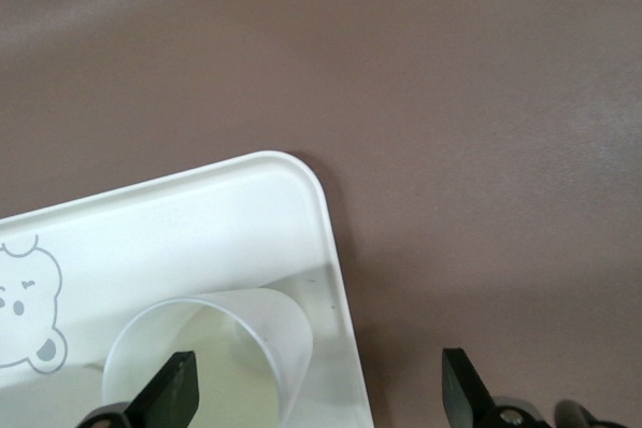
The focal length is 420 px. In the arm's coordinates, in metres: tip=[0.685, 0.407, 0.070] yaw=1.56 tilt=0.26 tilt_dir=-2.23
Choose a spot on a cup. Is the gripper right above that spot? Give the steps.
Cup: at (269, 354)
Going straight down, the gripper lands at: (349, 319)
Error right in the picture ≈ -0.018 m
Error up in the picture ≈ 0.002 m
Picture right, in the arm's axes = (cos(yaw), sin(yaw)) = (cos(1.56), sin(1.56)) = (0.011, 1.000)
Picture up, in the arm's axes = (-sin(yaw), cos(yaw)) = (-1.000, 0.011)
Move = error right · picture right + error up · picture up = -0.018 · (0.011, 1.000) + 0.002 · (-1.000, 0.011) = (-0.002, -0.018) m
Target = tip + move = (0.685, 0.407) + (-0.002, -0.018) = (0.683, 0.389) m
Length of the move = √((-0.002)² + (-0.018)²) = 0.018 m
Lined up (within 0.02 m)? 0.018 < 0.02, so yes
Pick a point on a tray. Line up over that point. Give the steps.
Tray: at (242, 222)
Going straight down, the gripper lands at: (349, 319)
Error right in the picture ≈ -0.063 m
Error up in the picture ≈ 0.053 m
Picture right, in the arm's axes = (cos(yaw), sin(yaw)) = (cos(1.56), sin(1.56)) = (0.011, 1.000)
Picture up, in the arm's axes = (-sin(yaw), cos(yaw)) = (-1.000, 0.011)
Move = error right · picture right + error up · picture up = -0.063 · (0.011, 1.000) + 0.053 · (-1.000, 0.011) = (-0.054, -0.062) m
Target = tip + move = (0.685, 0.407) + (-0.054, -0.062) = (0.631, 0.345) m
Length of the move = √((-0.054)² + (-0.062)²) = 0.082 m
Lined up already (within 0.02 m)? 0.082 ≥ 0.02, so no
